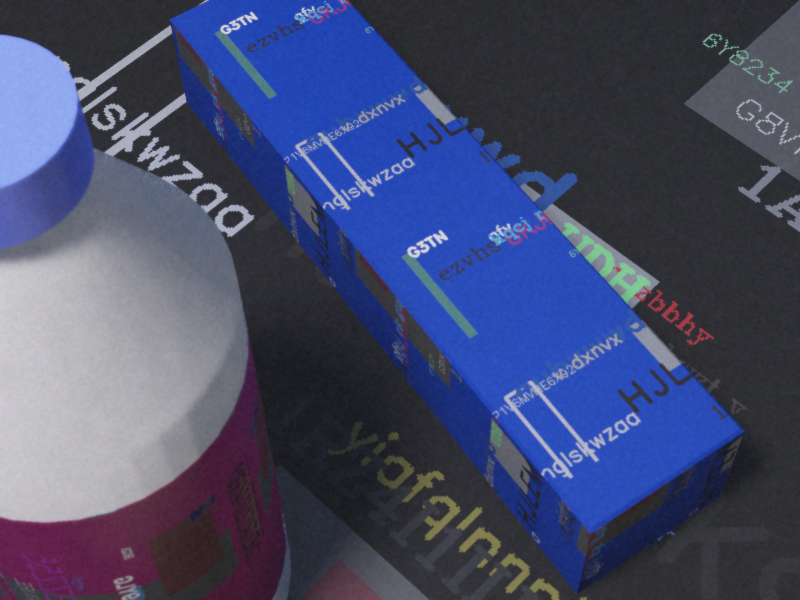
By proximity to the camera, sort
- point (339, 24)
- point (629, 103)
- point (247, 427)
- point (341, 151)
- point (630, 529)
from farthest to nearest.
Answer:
point (629, 103), point (339, 24), point (341, 151), point (630, 529), point (247, 427)

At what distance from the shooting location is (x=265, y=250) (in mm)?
403

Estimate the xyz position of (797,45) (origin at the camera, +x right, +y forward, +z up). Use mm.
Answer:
(119, 440, 76)

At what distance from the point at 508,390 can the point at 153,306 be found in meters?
0.122

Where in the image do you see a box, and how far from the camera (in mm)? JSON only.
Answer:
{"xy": [460, 279], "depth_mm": 353}

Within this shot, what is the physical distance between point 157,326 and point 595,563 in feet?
0.468

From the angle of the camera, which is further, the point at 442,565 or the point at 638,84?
the point at 638,84

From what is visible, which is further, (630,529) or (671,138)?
(671,138)

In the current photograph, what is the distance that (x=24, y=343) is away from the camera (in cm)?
22.5

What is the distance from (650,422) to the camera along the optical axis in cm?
33.1

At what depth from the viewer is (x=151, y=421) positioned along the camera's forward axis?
23.8 centimetres

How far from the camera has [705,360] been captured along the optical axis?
0.381 m

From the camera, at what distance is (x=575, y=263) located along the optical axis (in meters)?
0.355

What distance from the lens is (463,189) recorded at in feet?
1.207

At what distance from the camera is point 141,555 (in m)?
0.268

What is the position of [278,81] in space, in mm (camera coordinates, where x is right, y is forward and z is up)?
(-32, 388, 57)

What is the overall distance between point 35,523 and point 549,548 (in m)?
0.139

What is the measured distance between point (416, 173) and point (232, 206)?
0.065 metres
